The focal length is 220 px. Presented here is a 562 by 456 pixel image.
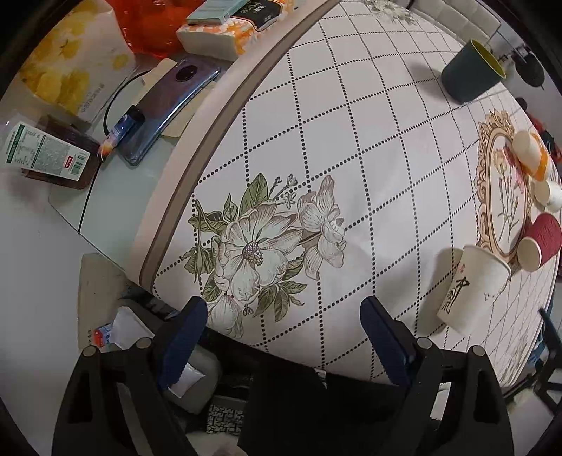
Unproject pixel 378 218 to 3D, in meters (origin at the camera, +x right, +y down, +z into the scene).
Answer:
(0.097, -0.020, 0.203)

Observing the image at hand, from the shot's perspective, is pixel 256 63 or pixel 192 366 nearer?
pixel 256 63

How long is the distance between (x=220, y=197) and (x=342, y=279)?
14.5cm

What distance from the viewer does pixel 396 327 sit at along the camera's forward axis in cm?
8.1

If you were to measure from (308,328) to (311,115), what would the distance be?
223mm

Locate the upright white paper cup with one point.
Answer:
[472,288]

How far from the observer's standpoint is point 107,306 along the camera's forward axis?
0.473 meters

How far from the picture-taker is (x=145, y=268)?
20.2cm

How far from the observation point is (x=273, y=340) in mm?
202

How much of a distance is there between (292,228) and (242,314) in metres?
0.098

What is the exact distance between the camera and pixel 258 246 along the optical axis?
204 mm

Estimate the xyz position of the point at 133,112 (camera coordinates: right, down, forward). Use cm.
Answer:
(-18.3, -15.4, 18.4)

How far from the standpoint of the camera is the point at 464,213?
0.202 metres

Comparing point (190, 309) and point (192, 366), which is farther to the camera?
point (192, 366)

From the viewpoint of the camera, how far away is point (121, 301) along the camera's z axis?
0.501m

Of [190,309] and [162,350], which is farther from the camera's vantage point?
[190,309]

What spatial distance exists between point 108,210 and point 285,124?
0.239 meters

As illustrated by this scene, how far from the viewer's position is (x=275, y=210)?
203 millimetres
